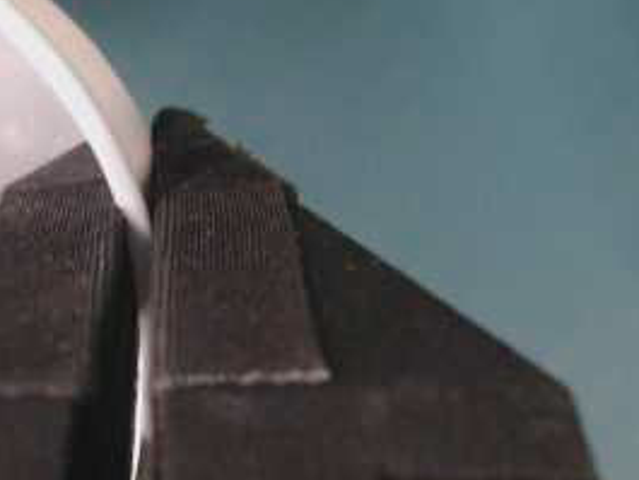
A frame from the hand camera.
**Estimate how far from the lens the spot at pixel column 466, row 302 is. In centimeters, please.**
25.7 centimeters

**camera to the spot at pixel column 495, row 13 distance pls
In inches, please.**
9.7 inches

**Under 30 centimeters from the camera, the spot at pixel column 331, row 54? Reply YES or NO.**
YES

